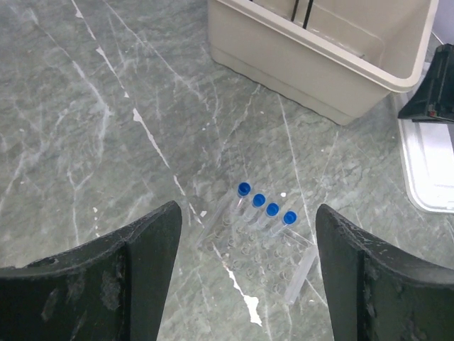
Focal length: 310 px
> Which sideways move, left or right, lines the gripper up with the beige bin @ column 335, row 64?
Right
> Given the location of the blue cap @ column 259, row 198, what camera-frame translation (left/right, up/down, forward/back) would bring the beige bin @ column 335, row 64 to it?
Left: 9 centimetres, down: 16 centimetres, back: 4 centimetres
